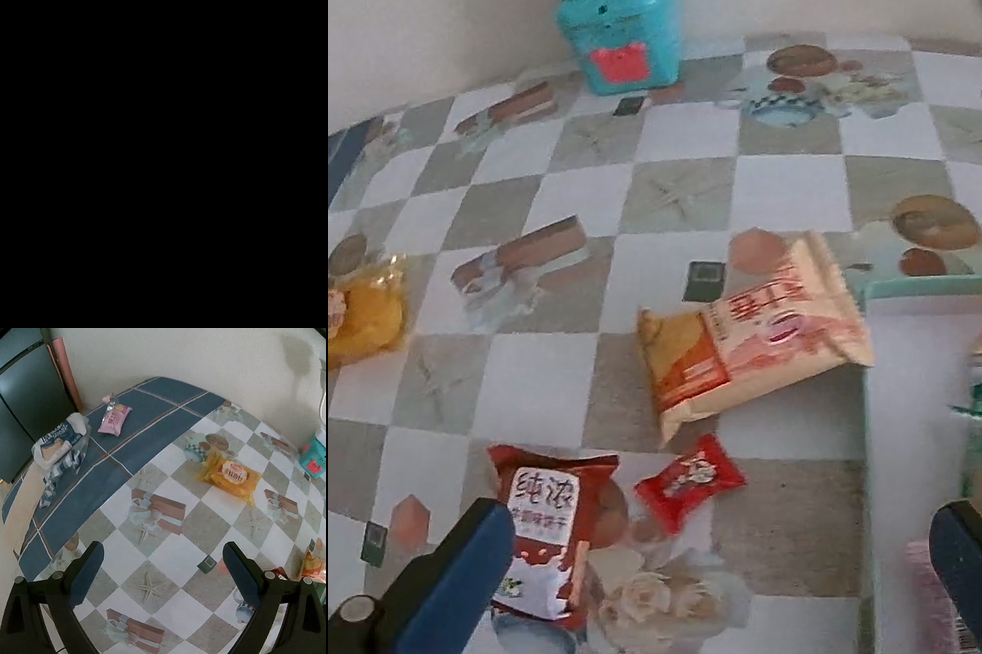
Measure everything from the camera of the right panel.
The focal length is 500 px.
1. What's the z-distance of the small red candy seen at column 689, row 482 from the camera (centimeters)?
~20.1 cm
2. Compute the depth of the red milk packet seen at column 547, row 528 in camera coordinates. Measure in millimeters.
~199 mm
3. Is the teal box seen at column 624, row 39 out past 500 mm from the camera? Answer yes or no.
no
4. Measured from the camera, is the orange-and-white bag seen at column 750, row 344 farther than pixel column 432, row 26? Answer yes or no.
no
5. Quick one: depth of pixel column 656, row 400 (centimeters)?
~21.5 cm
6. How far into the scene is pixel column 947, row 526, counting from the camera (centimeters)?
~8.5 cm
